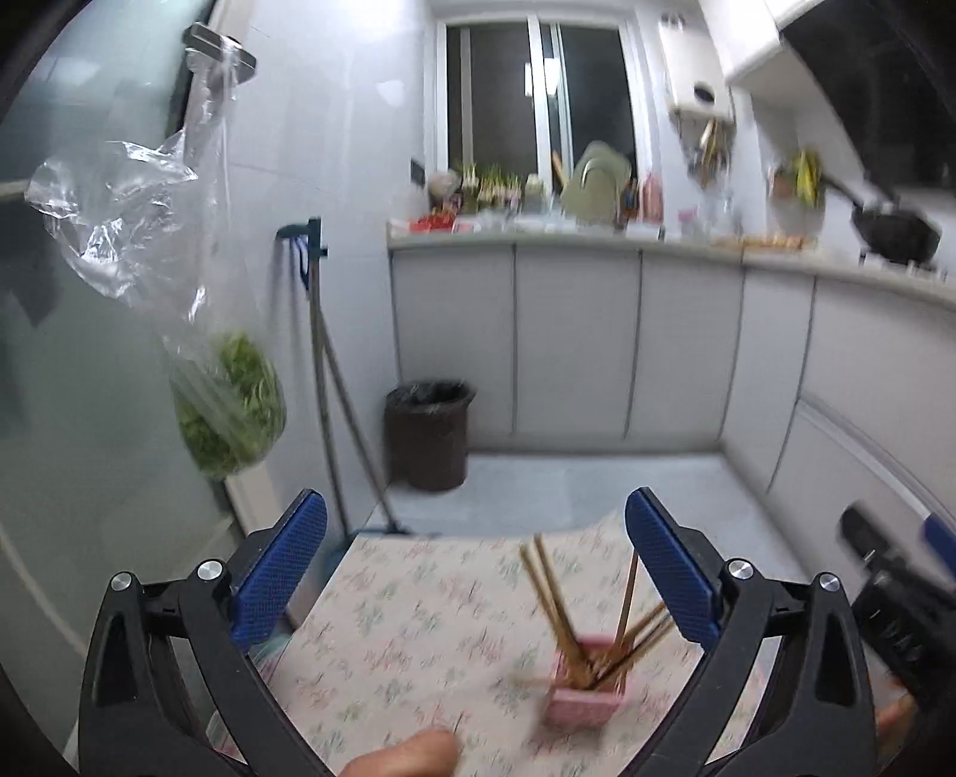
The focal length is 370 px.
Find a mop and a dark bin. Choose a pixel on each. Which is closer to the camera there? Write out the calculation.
Mop: at (303, 235), depth ≈ 52.8 cm
Dark bin: at (426, 416), depth ≈ 102.0 cm
Compare the depths: 52.8 < 102.0
Closer: mop
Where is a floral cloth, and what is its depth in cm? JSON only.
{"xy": [416, 635], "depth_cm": 38.9}
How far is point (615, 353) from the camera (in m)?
1.152
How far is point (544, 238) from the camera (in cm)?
104.3
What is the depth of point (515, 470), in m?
1.250
